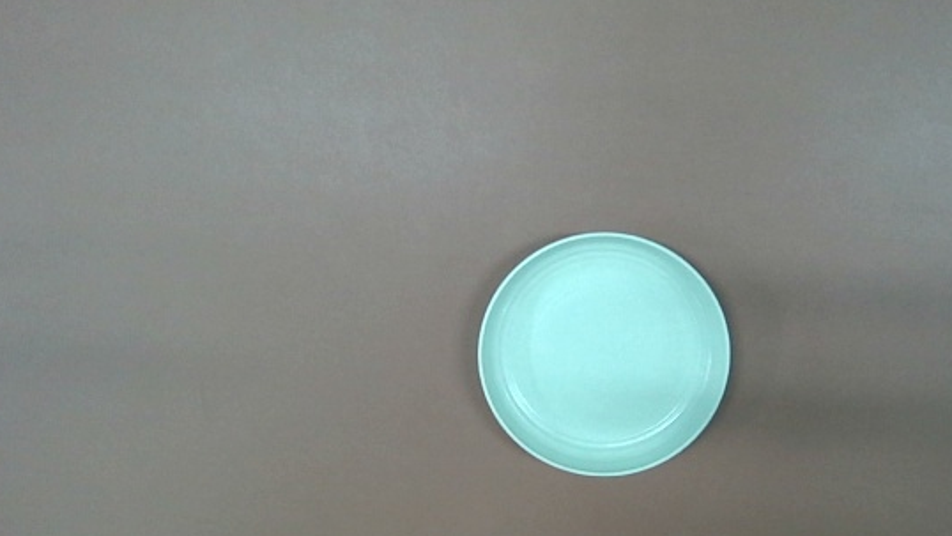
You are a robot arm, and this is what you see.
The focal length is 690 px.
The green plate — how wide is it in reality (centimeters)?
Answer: about 19.9 centimetres
